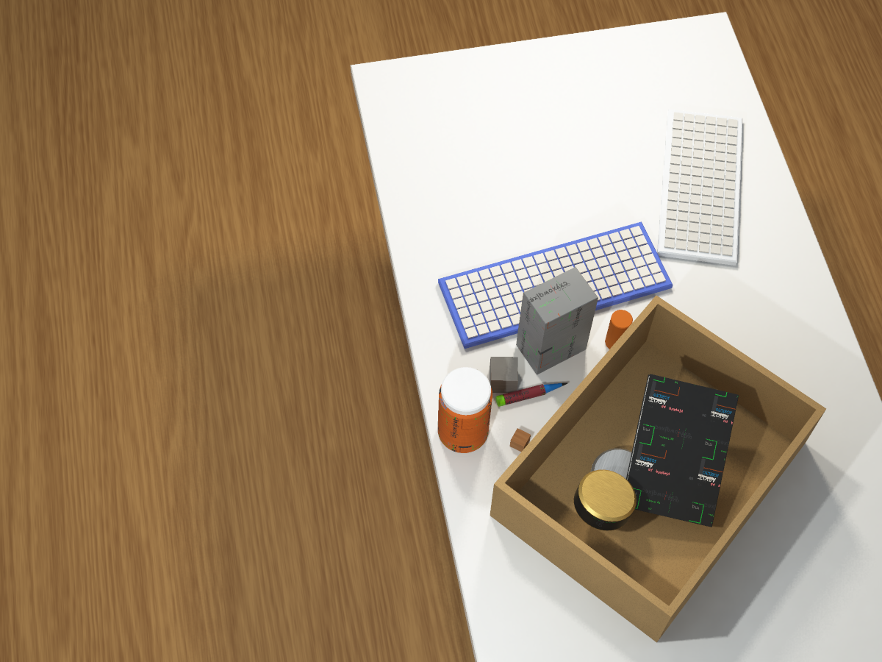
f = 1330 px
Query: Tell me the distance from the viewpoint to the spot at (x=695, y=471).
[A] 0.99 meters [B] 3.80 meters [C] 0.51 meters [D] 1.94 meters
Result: D
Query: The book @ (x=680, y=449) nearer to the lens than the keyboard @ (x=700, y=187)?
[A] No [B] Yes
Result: B
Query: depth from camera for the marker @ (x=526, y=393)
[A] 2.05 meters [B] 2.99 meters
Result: A
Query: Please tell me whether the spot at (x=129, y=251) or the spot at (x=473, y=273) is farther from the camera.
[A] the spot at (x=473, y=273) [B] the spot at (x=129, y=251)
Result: B
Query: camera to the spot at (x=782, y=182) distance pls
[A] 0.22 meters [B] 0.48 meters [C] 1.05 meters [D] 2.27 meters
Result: D
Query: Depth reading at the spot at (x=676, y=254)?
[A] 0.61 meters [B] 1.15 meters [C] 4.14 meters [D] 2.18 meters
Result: D
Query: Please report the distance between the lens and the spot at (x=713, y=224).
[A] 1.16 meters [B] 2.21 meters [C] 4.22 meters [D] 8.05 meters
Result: B
